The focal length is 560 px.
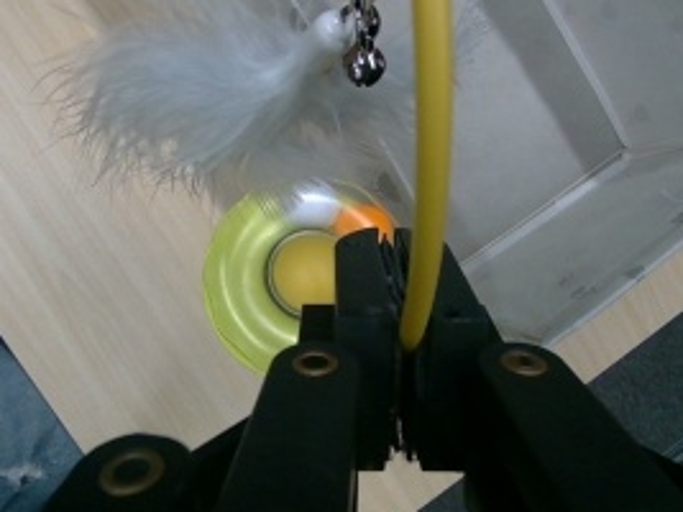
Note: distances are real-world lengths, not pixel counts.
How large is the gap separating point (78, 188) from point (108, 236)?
1.80 inches

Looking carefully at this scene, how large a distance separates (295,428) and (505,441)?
0.024 metres

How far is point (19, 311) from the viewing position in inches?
17.27

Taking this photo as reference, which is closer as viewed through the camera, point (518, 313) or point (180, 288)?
point (518, 313)

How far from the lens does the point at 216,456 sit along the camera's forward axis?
0.068 m

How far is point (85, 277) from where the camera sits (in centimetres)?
44.7

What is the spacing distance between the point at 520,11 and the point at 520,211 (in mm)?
181

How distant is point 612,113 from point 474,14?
0.158 meters

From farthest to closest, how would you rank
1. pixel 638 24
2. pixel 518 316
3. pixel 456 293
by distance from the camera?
1. pixel 638 24
2. pixel 518 316
3. pixel 456 293

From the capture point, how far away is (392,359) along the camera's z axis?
8.6 centimetres

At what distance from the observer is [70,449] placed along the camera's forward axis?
462mm

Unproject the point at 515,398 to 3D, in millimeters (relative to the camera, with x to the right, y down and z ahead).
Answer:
(21, 17, 67)

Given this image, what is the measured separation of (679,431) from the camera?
124.8cm

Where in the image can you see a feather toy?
[205,93]

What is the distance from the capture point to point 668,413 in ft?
4.075

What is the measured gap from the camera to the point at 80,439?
44.9 centimetres

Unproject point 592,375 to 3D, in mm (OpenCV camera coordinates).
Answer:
(234, 111, 523)

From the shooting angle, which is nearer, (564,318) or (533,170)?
(564,318)
